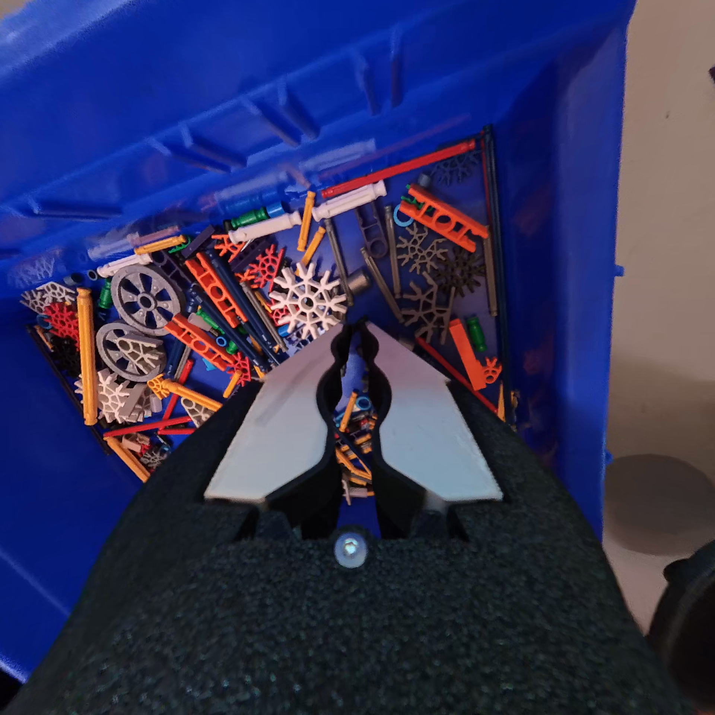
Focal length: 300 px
From the camera, how far is the spot at (534, 158) (centimetres)? Round it.
Estimated at 9cm.
What's the distance from my viewpoint to the spot at (238, 169) (centimetres)? Round it.
Around 9cm.
What's the camera-distance offset of the spot at (365, 498) beyond the spot at (394, 111) (centimetres)? Round it.
It's 12cm farther away.
What distance is the spot at (502, 408) from the camera at (centimetres)? Round it.
It's about 16cm away.
Could you work out the distance between the spot at (238, 169) and the spot at (502, 408) (centimetres)? Round it.
Roughly 16cm.
Estimate the extra distance from the camera to the spot at (542, 360) compared with the spot at (264, 477). Give it in centimetres. Round it.
by 5cm
